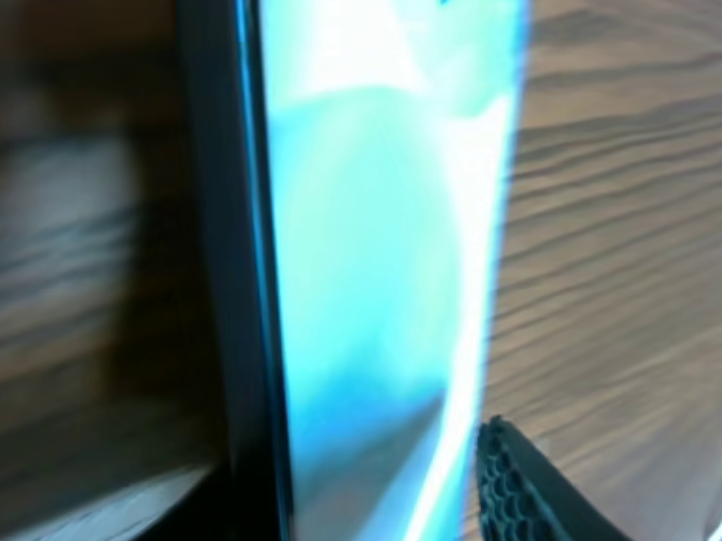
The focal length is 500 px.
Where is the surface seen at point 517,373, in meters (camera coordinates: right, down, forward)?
(0.047, 0.031, 0.149)

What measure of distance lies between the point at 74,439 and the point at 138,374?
0.013 metres

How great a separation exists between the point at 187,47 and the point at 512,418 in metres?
0.136

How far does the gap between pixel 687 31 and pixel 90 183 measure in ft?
0.517

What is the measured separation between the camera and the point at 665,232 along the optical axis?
0.175 metres

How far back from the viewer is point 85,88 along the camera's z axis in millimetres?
64

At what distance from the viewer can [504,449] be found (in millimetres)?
77

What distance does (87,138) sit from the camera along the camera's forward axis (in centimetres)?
6.6

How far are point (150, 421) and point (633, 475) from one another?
0.827 feet

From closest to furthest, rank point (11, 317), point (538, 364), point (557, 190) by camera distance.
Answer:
point (11, 317), point (557, 190), point (538, 364)

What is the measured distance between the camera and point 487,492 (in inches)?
2.69

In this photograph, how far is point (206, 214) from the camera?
78 millimetres

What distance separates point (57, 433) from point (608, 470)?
22.8 centimetres

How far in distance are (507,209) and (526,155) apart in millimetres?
13

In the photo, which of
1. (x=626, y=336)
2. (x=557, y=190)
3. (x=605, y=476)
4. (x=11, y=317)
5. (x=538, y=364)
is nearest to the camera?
(x=11, y=317)

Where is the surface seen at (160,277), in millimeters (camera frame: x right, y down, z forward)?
(-31, 1, 77)

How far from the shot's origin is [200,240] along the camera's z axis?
79 mm

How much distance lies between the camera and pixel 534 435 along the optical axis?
0.555ft

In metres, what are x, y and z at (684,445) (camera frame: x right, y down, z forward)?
(0.191, 0.104, 0.289)

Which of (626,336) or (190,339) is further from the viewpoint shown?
(626,336)

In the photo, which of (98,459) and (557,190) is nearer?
(98,459)

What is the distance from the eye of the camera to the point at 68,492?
81mm
